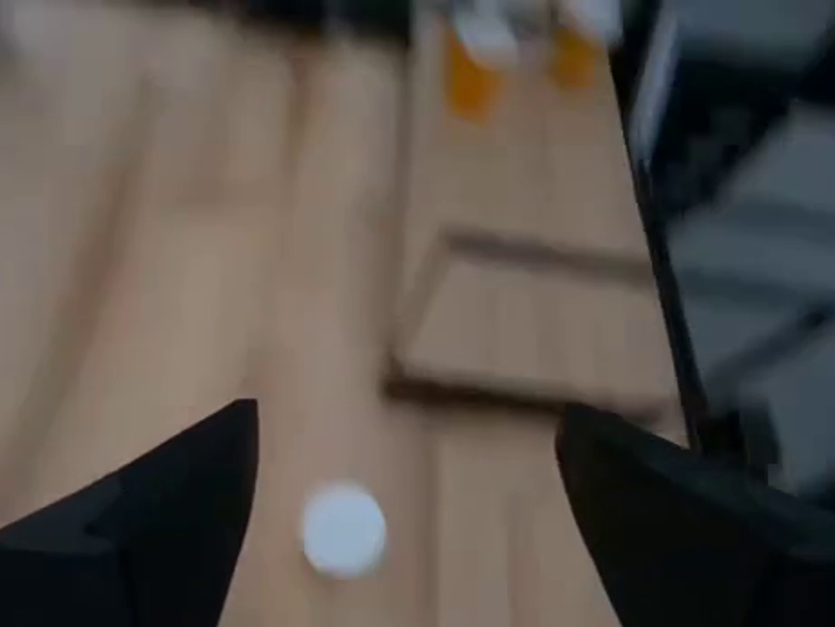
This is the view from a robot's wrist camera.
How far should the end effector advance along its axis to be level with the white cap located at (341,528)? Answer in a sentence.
Along the gripper's pointing direction, the white cap located at (341,528) lies ahead of the fingertips by 16.2 cm.
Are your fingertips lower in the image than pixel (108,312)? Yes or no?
Yes.
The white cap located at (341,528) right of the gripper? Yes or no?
no
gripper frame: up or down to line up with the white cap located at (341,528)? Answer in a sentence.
In the gripper's frame, pointing straight at the white cap located at (341,528) requires the gripper to move down.
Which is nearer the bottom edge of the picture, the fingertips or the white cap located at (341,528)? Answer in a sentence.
The white cap located at (341,528) is closer to the bottom edge than the fingertips.
